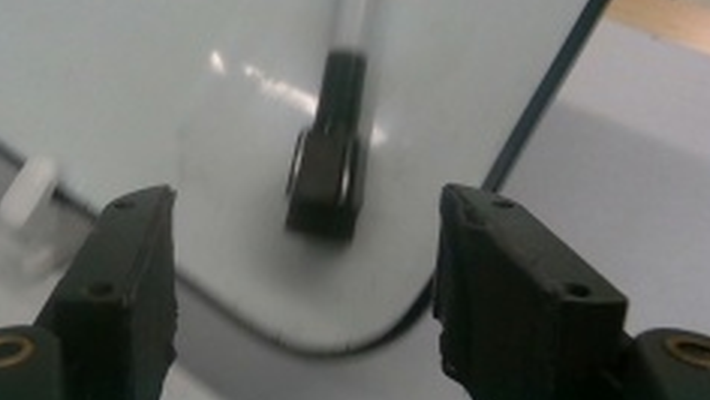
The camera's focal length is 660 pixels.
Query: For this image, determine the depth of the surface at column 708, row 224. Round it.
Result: 26 cm, roughly.
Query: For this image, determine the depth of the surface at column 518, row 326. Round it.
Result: 8 cm, roughly.
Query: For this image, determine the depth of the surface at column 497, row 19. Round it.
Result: 16 cm, roughly.
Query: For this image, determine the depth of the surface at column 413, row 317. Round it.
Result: 15 cm, roughly.
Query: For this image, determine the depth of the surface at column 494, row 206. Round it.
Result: 10 cm, roughly.
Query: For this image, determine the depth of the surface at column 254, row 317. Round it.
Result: 16 cm, roughly.
